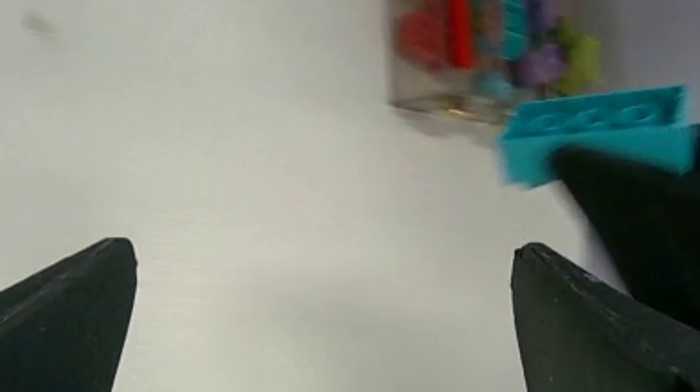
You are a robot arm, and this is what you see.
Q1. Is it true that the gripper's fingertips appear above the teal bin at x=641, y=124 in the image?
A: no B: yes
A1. A

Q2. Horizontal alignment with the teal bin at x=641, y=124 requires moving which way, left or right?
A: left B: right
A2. B

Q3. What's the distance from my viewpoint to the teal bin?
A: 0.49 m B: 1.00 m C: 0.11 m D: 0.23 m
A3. D

